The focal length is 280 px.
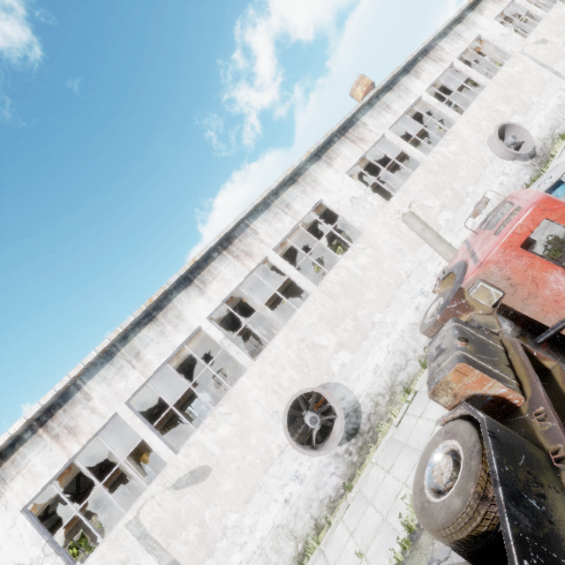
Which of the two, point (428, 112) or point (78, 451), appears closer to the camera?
point (78, 451)

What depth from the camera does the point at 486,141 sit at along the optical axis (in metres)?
15.9

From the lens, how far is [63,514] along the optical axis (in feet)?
76.7

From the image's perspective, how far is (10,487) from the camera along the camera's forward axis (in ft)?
29.9

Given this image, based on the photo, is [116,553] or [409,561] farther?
[116,553]

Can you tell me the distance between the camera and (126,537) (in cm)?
902

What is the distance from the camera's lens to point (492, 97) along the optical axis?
1714 cm

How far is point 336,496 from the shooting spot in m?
9.90

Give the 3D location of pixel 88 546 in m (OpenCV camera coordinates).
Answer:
(-19.08, 26.03, 27.81)

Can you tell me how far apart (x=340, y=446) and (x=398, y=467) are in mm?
2379

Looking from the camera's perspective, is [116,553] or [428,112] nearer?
[116,553]

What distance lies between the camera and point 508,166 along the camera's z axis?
15516mm

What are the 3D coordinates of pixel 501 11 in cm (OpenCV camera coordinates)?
(1579, -1947, 2033)

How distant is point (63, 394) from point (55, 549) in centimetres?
458

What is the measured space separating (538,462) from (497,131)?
18.5 metres

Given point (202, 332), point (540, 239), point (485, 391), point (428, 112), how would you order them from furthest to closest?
point (428, 112), point (202, 332), point (540, 239), point (485, 391)

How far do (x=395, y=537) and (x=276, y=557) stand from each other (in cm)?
472

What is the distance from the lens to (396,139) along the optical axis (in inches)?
605

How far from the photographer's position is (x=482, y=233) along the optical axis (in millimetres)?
6457

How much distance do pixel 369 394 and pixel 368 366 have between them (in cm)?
103

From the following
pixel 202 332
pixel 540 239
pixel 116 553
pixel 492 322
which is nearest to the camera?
pixel 492 322

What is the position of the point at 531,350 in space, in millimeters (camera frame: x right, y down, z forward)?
(3924, 1066, 4461)

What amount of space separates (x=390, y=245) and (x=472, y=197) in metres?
5.64
